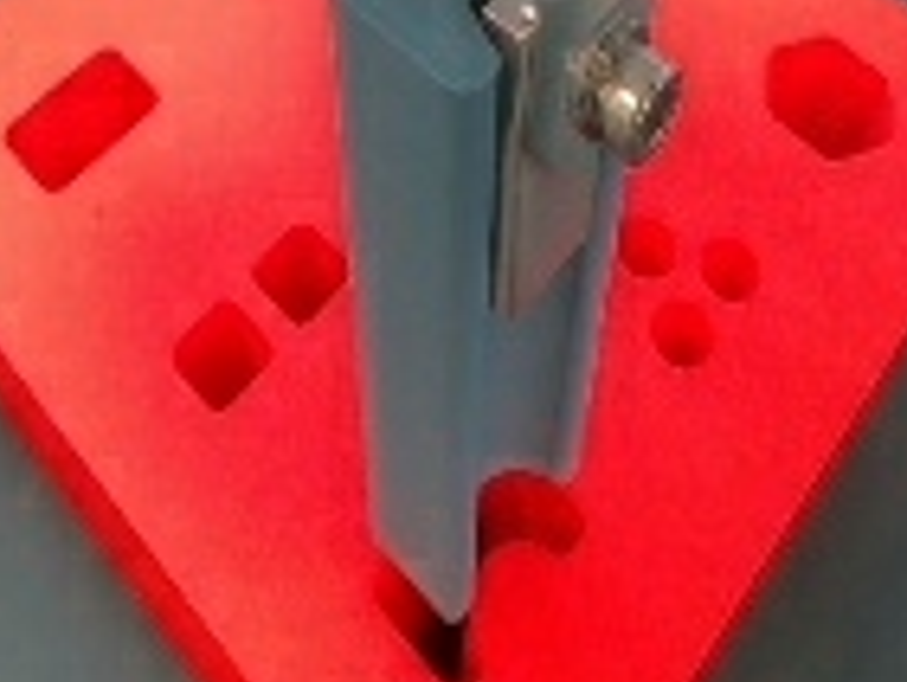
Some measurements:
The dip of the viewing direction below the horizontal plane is 53°.
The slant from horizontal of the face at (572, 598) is 0°.
